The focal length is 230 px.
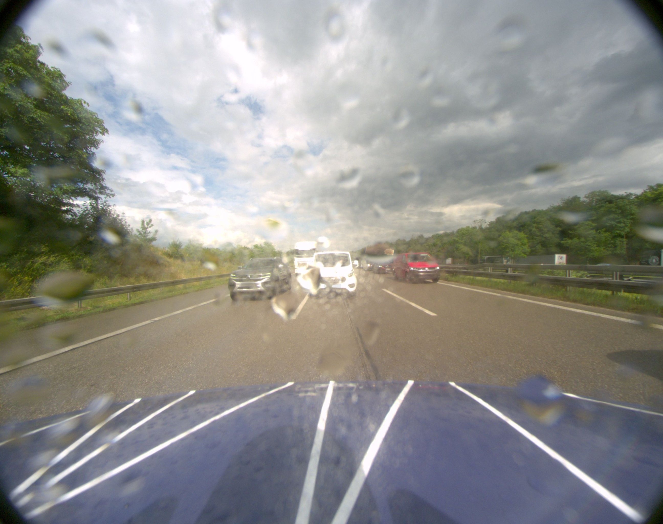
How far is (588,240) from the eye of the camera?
34347mm

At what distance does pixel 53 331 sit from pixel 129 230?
12.9 m

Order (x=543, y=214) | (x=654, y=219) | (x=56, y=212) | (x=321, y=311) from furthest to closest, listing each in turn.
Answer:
(x=543, y=214)
(x=654, y=219)
(x=56, y=212)
(x=321, y=311)

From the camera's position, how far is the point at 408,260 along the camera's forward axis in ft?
52.7

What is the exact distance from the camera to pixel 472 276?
507 inches

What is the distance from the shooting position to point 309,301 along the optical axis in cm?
968

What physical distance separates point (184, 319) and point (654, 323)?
8.91m

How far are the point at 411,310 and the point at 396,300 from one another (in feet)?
6.24

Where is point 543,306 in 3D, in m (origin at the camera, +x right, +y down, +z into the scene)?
(7.46, 1.50, 8.26)

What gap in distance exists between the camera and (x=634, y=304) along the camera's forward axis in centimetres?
180

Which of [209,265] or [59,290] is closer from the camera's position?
[59,290]

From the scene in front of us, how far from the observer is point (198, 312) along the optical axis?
27.2 feet

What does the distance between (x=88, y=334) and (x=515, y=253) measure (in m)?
63.5

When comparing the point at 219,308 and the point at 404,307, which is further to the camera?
the point at 219,308

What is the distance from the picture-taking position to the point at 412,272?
1406cm

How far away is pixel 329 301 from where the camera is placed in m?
9.48

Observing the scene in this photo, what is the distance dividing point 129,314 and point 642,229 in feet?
160

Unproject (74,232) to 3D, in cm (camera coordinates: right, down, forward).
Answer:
(-1535, -192, 1380)

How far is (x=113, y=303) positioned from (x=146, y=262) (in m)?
11.2

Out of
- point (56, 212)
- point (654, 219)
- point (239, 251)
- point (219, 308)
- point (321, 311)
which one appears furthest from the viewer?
point (239, 251)

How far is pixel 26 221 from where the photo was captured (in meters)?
12.1

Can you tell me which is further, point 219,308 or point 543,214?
point 543,214

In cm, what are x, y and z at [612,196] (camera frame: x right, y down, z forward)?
(7669, -1865, 6385)
